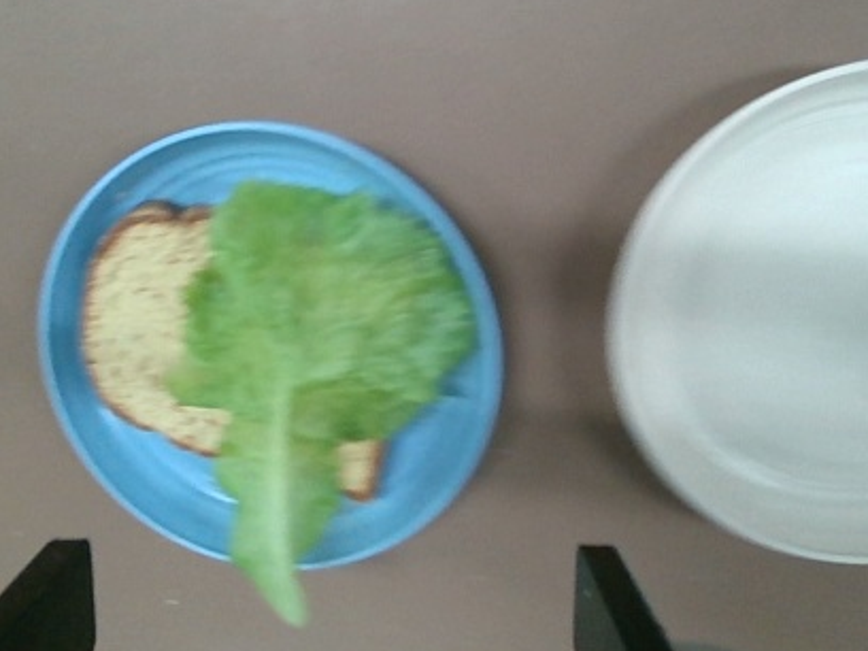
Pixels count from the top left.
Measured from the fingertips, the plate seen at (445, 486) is 19.0 cm away.
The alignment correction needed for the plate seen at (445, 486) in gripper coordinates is 3.3 cm right and 5.4 cm down.
